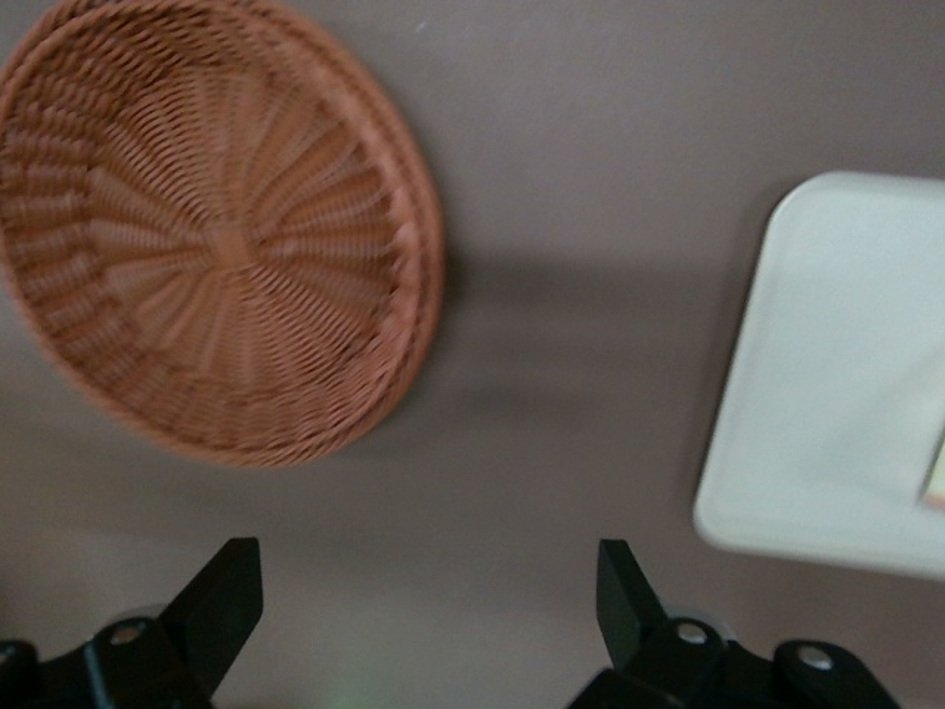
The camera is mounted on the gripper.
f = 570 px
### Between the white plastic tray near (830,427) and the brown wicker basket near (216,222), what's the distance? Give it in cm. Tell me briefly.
They're about 44.1 centimetres apart.

